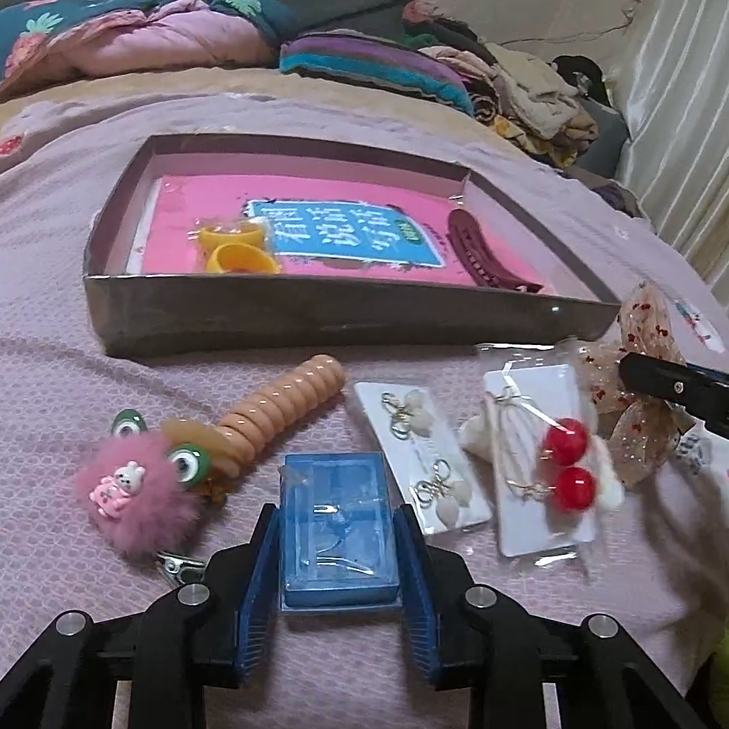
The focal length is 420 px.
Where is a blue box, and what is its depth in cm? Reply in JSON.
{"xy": [337, 565], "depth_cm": 9.4}
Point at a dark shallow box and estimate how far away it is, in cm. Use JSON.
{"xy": [165, 313], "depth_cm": 14.5}
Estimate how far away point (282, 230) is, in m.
0.238
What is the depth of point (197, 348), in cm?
16.4
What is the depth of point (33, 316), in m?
0.156
